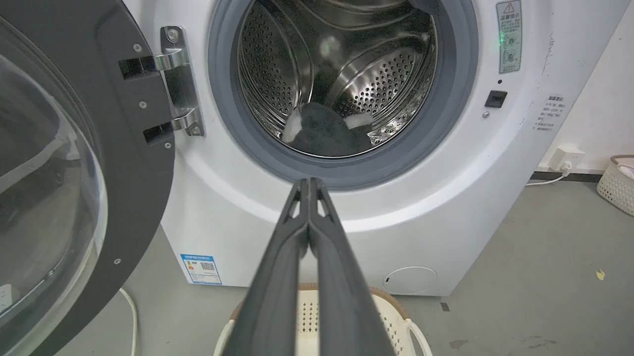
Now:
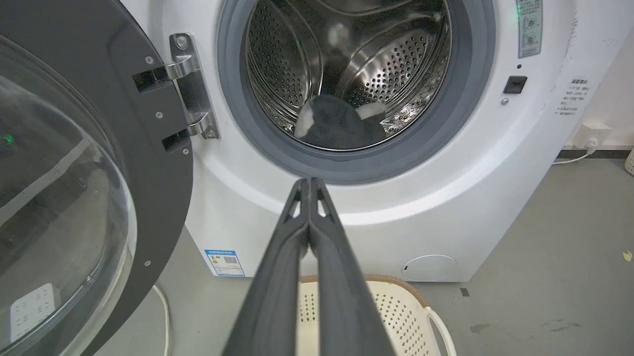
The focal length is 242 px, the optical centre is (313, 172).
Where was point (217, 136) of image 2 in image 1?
[202, 134]
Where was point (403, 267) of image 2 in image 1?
[385, 279]
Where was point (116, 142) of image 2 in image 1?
[94, 129]
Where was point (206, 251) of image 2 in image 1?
[182, 255]
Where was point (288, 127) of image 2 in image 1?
[276, 134]
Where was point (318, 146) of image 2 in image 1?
[305, 151]
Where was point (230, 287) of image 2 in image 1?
[205, 295]
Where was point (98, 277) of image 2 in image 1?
[60, 272]
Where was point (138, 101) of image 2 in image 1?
[122, 89]
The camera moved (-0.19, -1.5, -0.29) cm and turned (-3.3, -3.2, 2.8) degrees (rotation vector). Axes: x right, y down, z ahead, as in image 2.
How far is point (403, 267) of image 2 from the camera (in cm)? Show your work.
In image 1: (385, 279)
Lens distortion: small
Corrected for the turn = (385, 279) rotated by (3.3, 3.2, -2.8) degrees = (403, 261)
Shift in y = 261 - 267 = -6 px, too small to triangulate
Depth ≈ 51.9 cm
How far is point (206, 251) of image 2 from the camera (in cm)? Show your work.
In image 1: (182, 255)
Lens distortion: small
Corrected for the turn = (182, 255) rotated by (3.3, 3.2, -2.8) degrees = (205, 243)
Shift in y = 243 - 251 = -8 px, too small to triangulate
Depth ≈ 52.4 cm
